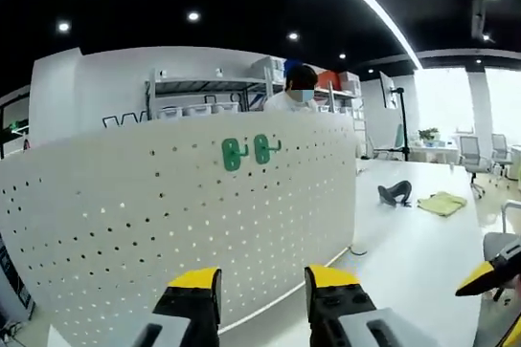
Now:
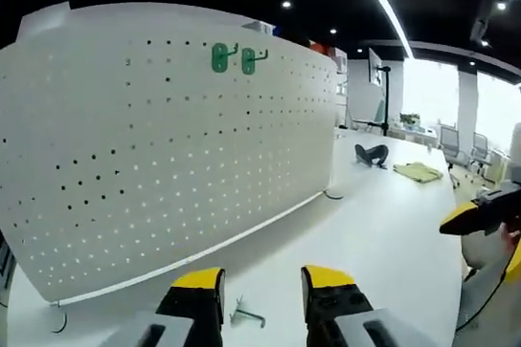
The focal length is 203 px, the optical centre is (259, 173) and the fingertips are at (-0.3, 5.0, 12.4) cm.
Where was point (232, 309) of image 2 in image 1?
out of view
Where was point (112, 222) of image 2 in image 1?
[134, 286]
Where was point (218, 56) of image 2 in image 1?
[230, 153]
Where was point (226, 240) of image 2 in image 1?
[254, 310]
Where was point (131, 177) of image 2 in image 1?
[150, 247]
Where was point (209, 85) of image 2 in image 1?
[223, 186]
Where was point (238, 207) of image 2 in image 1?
[263, 275]
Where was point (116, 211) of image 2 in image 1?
[137, 277]
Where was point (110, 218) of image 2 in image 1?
[132, 283]
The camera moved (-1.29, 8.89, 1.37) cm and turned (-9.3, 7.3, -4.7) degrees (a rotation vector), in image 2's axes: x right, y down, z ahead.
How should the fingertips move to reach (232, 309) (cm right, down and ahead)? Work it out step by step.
Match in image 1: out of view, so can't triangulate
Depth by eye ≈ 22.4 cm
Right of the camera ≈ -3.6 cm
Down from the camera ≈ 18.1 cm
Offset = (right, down, depth) - fingertips = (-3.6, 18.1, 22.4) - (-0.3, 5.0, 12.4) = (-3.3, 13.1, 10.0) cm
Between the fingers? no
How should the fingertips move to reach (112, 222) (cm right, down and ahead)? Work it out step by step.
Match in image 1: (134, 286)
Lens distortion: too large to triangulate
Depth by eye ≈ 20.7 cm
Right of the camera ≈ -19.1 cm
Down from the camera ≈ 6.3 cm
Offset = (right, down, depth) - fingertips = (-19.1, 6.3, 20.7) - (-0.3, 5.0, 12.4) = (-18.8, 1.3, 8.3) cm
Between the fingers? no
